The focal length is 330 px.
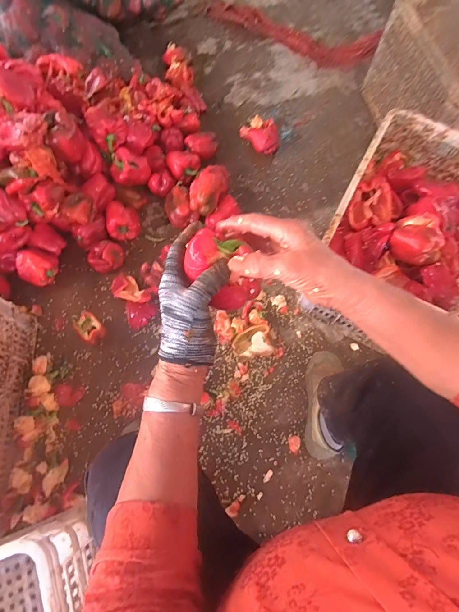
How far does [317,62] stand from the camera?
4.455 ft

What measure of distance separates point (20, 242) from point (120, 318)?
13.11 inches

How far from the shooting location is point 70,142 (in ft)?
2.850

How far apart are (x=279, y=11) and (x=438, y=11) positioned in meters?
0.727

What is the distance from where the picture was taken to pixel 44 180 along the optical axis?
83.2 cm

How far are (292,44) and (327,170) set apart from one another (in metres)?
0.688

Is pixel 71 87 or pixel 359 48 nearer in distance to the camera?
pixel 71 87

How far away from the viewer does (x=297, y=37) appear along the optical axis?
53.51 inches

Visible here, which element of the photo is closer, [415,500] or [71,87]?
[415,500]

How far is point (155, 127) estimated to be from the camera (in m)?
1.053

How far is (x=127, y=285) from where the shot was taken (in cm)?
92.5

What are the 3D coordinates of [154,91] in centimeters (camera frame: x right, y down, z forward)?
(-25.1, -71.8, 108.7)

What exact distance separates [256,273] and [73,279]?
788 millimetres

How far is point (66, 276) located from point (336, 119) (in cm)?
113.2

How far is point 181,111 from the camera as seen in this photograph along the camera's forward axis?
106.7cm

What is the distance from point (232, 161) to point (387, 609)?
1.170 meters

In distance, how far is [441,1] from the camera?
42.96 inches

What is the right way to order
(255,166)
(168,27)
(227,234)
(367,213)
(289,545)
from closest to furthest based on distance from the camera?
(289,545) < (227,234) < (367,213) < (255,166) < (168,27)

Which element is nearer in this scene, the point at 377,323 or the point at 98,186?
the point at 377,323

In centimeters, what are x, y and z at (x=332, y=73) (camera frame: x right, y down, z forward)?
(42.4, -95.9, 133.8)

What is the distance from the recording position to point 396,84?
44.00 inches

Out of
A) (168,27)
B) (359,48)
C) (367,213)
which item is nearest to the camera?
(367,213)

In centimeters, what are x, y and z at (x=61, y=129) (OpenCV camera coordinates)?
(-43.7, -45.9, 84.4)
